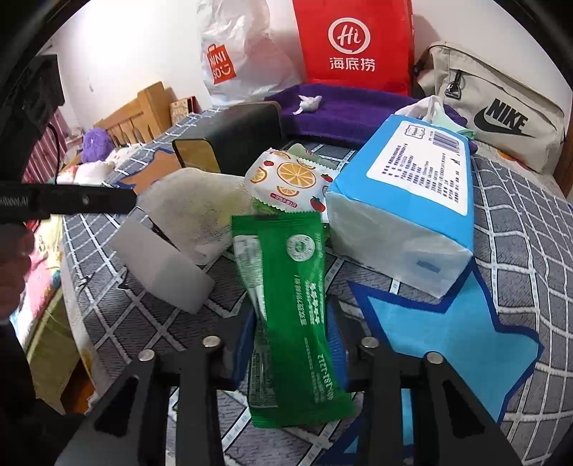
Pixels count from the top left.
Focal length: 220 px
1. Tell me how far into the scene the spot at pixel (328,348) sits, measured from the camera.
~0.099 metres
2. Which object, the spot at pixel (328,353) or the spot at pixel (283,117), has more distance to the camera?
The spot at pixel (283,117)
3. Which of these two is further from the camera: the spot at pixel (425,110), the spot at pixel (179,110)?
The spot at pixel (179,110)
4. What's the range from the camera to the spot at pixel (410,205)?
~0.101 metres
5. Estimate depth: the spot at pixel (230,255).
~0.166 metres
6. What's the length of the vector from the spot at pixel (283,117) to the spot at pixel (230,255)?
~0.196 metres
